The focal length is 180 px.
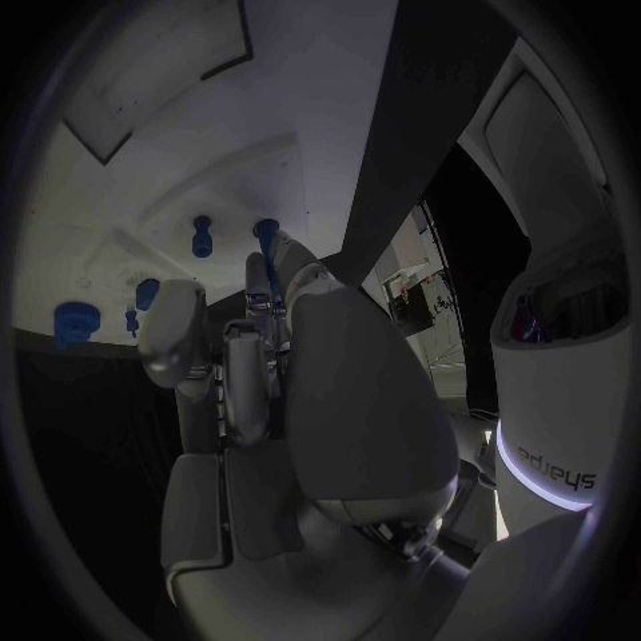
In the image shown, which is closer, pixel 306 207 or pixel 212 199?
pixel 212 199

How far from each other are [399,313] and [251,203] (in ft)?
5.539

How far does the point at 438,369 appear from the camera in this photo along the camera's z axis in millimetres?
3021

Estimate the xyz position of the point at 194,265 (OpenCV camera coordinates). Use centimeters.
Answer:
(-11.3, -4.1, 14.2)

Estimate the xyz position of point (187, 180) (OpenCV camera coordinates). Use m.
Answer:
(-0.072, -0.063, 0.074)

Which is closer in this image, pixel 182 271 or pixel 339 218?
pixel 182 271

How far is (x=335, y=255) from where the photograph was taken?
0.860 feet

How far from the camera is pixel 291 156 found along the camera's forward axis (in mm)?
92

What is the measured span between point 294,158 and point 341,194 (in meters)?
0.063

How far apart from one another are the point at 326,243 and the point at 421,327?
1647mm

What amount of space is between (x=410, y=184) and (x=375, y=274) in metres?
1.471

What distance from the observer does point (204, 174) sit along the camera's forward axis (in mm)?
76

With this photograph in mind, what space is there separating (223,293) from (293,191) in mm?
160

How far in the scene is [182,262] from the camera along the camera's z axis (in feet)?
0.426

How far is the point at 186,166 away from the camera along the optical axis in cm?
6.8

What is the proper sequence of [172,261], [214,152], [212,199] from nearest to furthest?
1. [214,152]
2. [212,199]
3. [172,261]

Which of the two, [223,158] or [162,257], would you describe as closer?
[223,158]

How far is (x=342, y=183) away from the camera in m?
0.133

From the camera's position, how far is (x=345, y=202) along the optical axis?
156 mm

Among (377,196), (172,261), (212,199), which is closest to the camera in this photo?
(212,199)

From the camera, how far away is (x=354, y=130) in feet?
0.294

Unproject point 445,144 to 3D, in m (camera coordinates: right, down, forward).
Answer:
(0.121, -0.131, 0.110)

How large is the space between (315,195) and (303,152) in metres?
0.041
